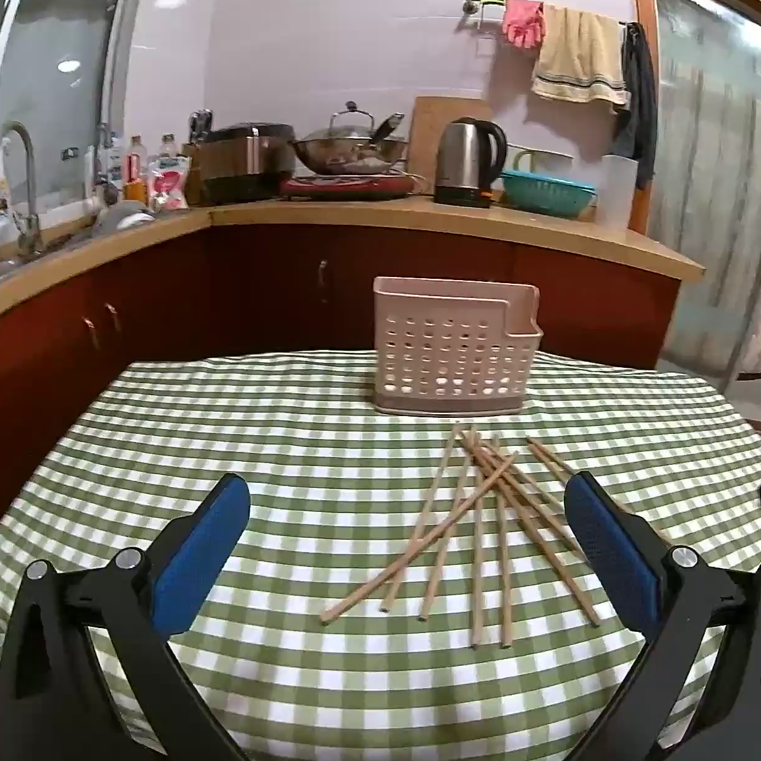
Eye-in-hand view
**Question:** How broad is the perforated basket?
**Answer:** 17.8 cm.

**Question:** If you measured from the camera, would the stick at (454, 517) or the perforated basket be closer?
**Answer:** The stick.

